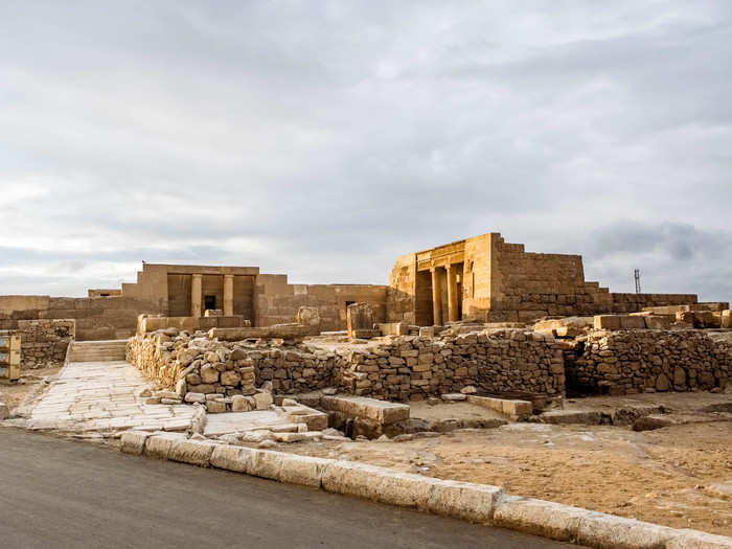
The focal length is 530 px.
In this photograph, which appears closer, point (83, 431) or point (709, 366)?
point (83, 431)

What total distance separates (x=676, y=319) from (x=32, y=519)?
56.1ft

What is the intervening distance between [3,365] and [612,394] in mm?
13104

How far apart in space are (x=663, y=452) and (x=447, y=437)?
2.67 meters

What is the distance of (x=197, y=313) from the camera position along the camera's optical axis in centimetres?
1986

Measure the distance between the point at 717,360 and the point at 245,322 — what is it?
1233 cm

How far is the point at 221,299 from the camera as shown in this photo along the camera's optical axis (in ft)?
69.4

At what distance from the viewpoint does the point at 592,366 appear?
12.2m

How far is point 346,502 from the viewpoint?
4156 millimetres

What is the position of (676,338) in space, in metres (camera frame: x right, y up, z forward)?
(7.33, -1.51, 12.55)

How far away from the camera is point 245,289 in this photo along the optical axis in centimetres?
2131

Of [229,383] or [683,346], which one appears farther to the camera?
[683,346]

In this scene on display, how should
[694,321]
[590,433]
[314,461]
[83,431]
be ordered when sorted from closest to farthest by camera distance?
[314,461]
[83,431]
[590,433]
[694,321]

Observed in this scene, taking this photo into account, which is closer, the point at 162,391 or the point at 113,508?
the point at 113,508

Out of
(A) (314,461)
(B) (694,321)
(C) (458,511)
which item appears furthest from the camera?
(B) (694,321)

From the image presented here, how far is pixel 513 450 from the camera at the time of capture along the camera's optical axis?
6.27 m

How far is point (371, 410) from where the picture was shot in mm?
8227

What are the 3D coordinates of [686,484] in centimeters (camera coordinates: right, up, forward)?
(287, -189, 476)

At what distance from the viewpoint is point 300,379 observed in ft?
34.1

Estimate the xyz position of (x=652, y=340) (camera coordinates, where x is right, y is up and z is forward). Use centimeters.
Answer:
(665, -153, 1235)

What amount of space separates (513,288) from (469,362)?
7.63 meters

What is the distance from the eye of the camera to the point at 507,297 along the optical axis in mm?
17844

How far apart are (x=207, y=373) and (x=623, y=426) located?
7.17 m
